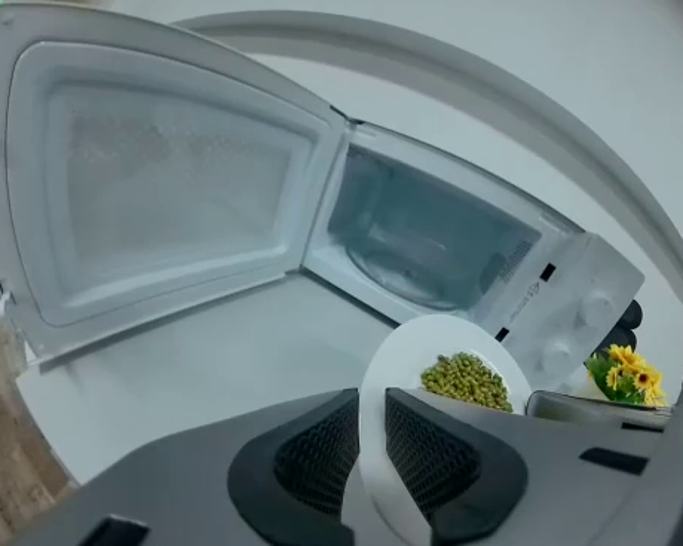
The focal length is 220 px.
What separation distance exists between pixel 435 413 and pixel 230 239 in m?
0.261

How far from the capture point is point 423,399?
0.300 feet

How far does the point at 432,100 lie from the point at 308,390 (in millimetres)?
1026

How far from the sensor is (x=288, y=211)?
0.976ft

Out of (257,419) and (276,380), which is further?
(276,380)

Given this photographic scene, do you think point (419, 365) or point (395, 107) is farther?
point (395, 107)

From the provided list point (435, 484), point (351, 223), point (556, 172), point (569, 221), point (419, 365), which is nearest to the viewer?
point (435, 484)

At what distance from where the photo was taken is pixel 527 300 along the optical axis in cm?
22.9

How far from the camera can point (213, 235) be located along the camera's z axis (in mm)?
230

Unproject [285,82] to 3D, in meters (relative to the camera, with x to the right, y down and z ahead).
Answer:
(-0.058, -0.183, 0.179)

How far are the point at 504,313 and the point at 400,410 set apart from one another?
246mm

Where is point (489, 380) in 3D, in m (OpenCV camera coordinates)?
(0.102, 0.076, 0.126)

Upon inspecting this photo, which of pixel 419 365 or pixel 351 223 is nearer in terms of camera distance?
pixel 419 365

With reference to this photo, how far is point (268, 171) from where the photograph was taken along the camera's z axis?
24.2 centimetres

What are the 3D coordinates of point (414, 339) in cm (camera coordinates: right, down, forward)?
(4.6, 4.2, 13.3)

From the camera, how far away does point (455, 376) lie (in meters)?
0.126

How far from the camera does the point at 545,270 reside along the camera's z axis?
0.211 metres

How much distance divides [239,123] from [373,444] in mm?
266

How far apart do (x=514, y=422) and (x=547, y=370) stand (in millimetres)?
239

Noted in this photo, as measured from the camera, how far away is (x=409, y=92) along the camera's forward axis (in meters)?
0.733

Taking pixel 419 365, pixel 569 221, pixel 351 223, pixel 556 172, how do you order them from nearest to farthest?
pixel 419 365
pixel 569 221
pixel 351 223
pixel 556 172

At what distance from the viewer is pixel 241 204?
23.9 centimetres

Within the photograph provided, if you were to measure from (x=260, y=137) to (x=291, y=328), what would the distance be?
0.722 feet
